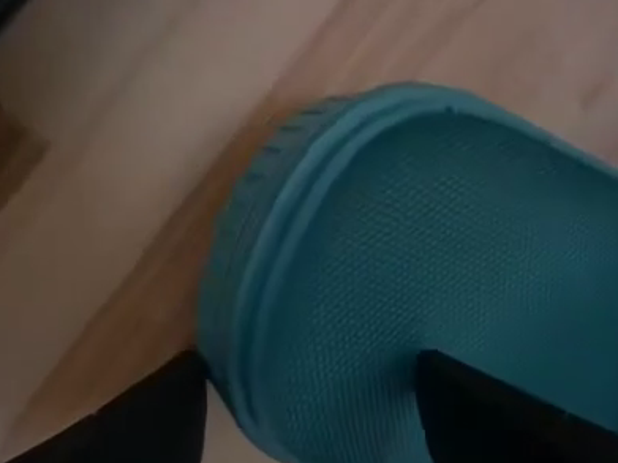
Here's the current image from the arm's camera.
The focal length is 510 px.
- is the teal slide more right than the gripper fingers
(yes/no)
- Yes
